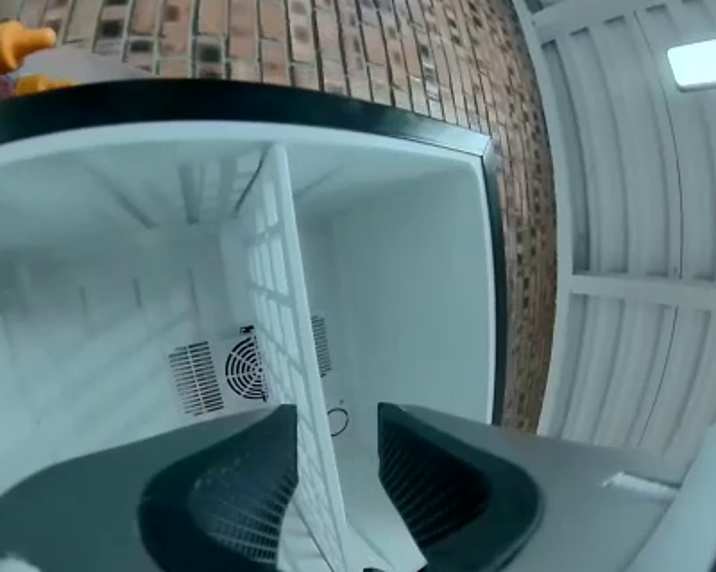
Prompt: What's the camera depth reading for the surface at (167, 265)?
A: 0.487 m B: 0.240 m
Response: B: 0.240 m

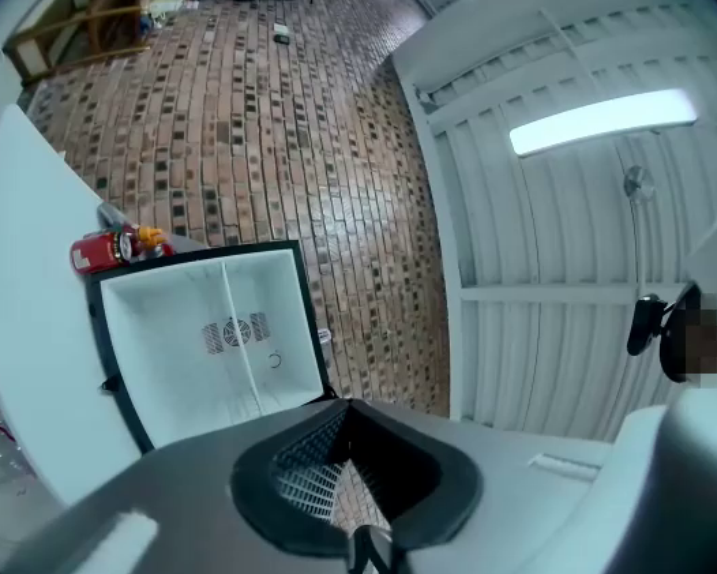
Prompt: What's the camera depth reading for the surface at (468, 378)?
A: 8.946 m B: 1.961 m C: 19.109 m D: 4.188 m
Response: B: 1.961 m

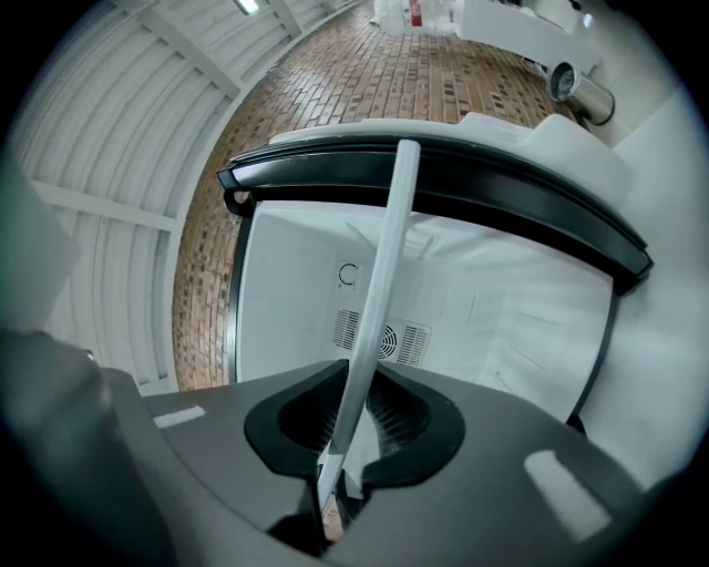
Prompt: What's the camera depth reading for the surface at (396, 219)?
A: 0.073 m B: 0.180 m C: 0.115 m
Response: A: 0.073 m

